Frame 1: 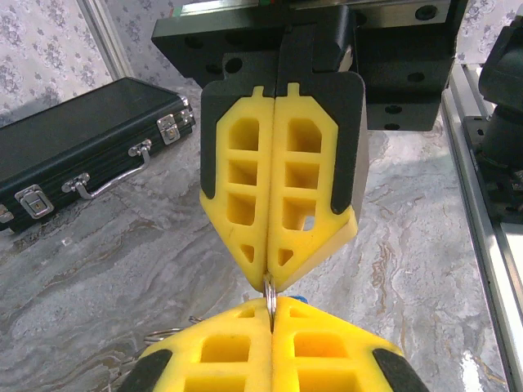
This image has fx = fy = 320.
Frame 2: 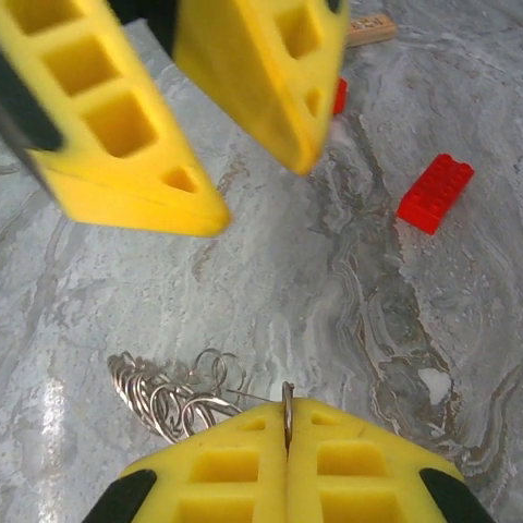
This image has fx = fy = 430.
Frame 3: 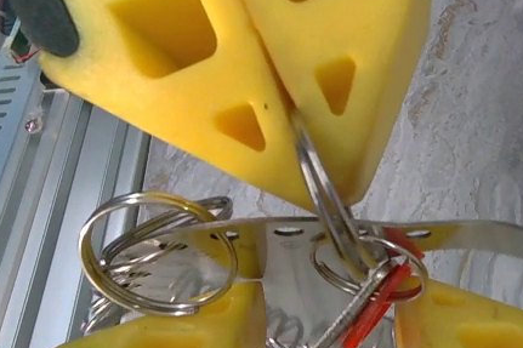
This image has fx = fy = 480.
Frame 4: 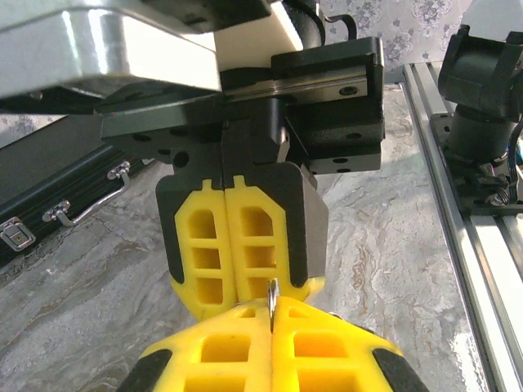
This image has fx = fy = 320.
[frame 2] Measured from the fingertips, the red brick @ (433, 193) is 0.26 metres away.
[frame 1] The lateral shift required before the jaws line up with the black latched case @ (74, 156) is 0.24 metres to the left.
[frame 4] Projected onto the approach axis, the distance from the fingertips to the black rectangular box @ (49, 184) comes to 0.29 metres.
